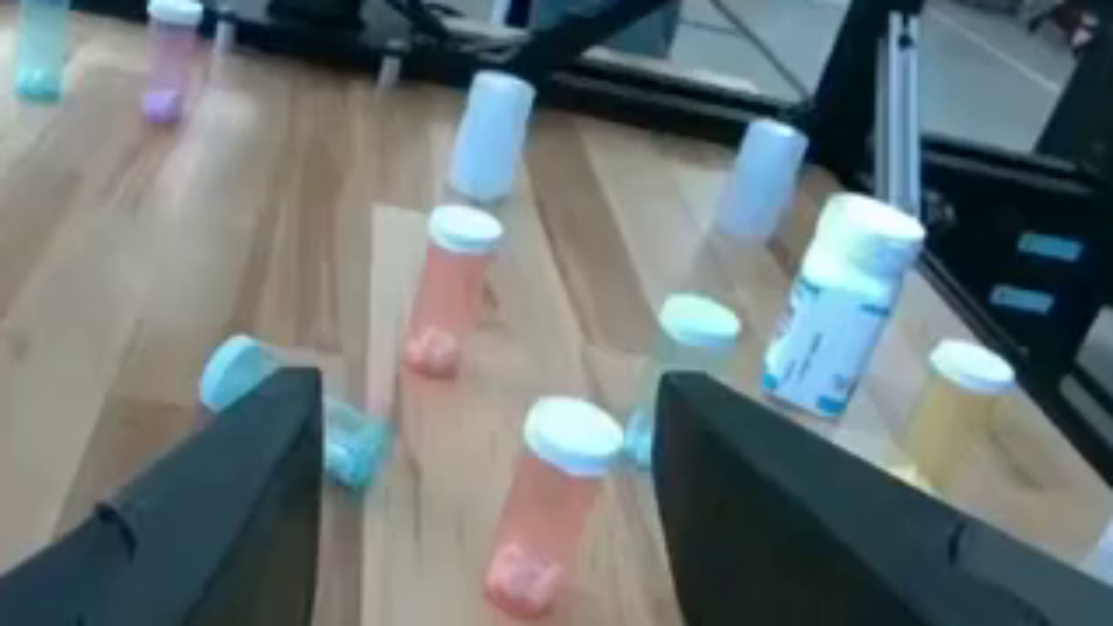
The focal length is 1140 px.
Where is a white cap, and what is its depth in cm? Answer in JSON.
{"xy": [575, 435], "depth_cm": 30.6}
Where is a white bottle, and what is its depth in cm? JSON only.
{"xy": [869, 239], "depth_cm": 44.7}
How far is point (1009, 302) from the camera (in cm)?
82.4
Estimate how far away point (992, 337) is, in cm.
58.6
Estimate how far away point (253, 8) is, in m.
0.733
